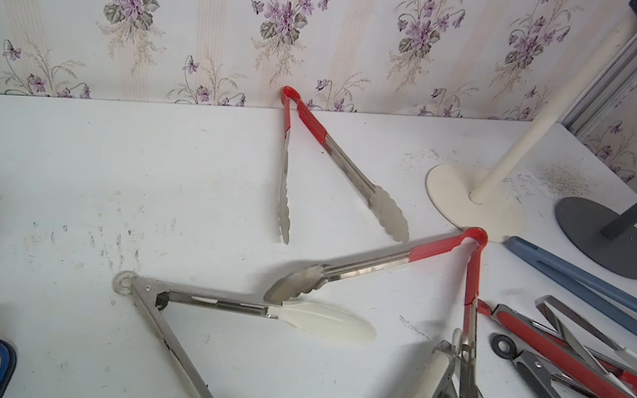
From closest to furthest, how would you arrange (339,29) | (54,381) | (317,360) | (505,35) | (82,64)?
(54,381) < (317,360) < (82,64) < (339,29) < (505,35)

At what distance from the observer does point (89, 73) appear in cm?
46.8

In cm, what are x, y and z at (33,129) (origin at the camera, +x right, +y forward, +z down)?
(-34.7, 39.4, -8.0)

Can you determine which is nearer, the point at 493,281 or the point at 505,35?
the point at 493,281

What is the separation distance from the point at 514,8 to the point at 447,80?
12.8 cm

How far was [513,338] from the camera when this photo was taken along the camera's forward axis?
417 millimetres

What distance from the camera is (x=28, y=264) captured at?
0.29 metres

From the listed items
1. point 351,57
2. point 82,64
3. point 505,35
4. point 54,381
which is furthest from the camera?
point 505,35

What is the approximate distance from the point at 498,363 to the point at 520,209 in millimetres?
259

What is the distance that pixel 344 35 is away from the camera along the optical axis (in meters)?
0.58

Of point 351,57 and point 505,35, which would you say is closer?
point 351,57

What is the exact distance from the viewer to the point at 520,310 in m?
0.45

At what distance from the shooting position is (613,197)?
68.4 cm

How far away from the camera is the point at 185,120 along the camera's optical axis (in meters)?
0.49

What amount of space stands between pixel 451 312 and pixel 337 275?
0.13m

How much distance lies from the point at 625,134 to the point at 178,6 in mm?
852

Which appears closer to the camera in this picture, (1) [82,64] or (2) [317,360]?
(2) [317,360]

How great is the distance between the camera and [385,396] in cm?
32.7

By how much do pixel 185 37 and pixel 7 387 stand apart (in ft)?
1.42

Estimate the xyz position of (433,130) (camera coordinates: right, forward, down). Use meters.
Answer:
(0.188, 0.667, -0.108)

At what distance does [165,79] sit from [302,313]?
38.0cm

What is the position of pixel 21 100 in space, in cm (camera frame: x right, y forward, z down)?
(-38.6, 41.9, -12.1)

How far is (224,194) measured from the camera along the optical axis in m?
0.42
